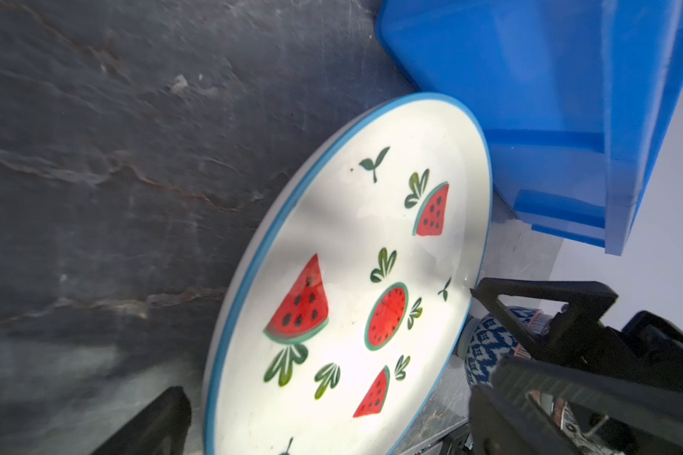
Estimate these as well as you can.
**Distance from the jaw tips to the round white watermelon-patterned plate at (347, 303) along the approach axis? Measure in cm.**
5 cm

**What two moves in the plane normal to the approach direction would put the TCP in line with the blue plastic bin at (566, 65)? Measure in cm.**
10 cm right, 9 cm up

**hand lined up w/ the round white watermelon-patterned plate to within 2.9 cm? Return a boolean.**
true

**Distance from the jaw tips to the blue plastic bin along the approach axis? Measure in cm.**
6 cm

